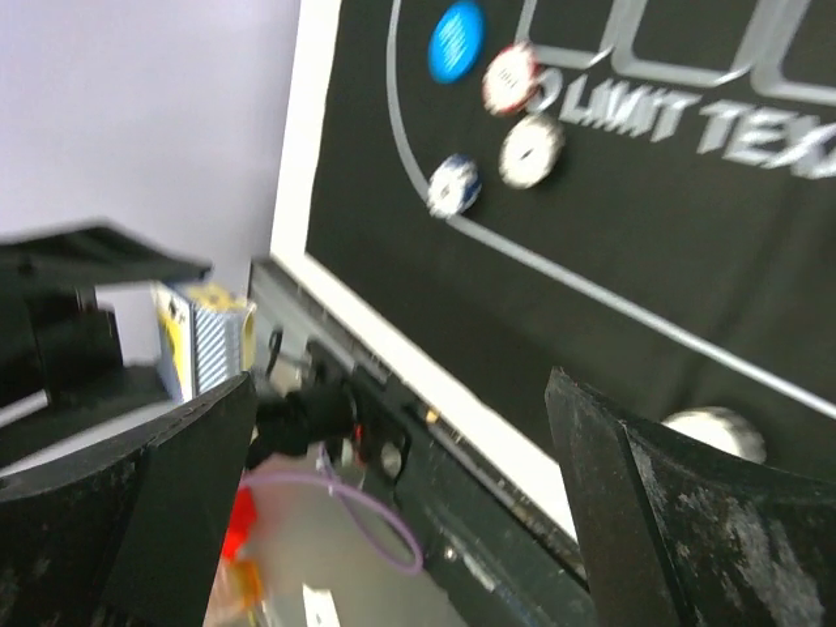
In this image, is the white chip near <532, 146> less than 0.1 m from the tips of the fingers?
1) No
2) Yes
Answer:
1
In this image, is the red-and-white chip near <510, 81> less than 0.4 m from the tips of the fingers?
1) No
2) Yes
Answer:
2
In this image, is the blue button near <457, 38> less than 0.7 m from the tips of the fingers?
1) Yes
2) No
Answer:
1
